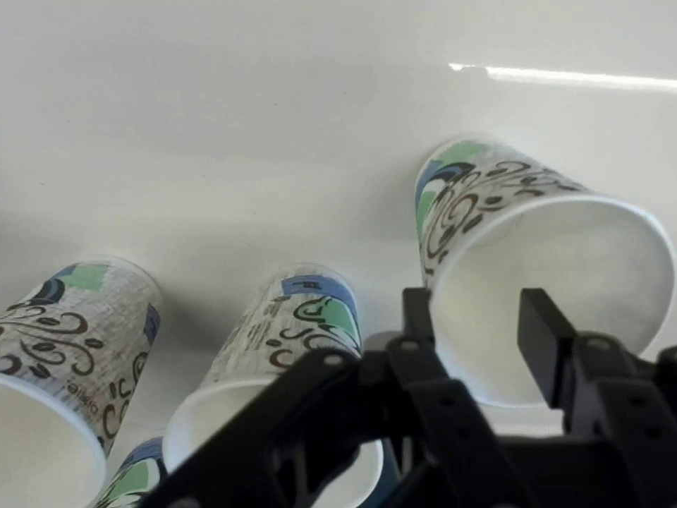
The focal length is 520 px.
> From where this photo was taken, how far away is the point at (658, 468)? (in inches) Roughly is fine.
It's 3 in away.
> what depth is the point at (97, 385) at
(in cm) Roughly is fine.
Estimated at 24 cm.
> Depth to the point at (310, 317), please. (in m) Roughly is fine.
0.25 m from the camera.
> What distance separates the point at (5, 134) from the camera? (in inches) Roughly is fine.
Looks like 11 in.
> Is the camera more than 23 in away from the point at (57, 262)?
No.
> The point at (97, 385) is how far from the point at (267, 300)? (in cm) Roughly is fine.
Roughly 8 cm in a straight line.
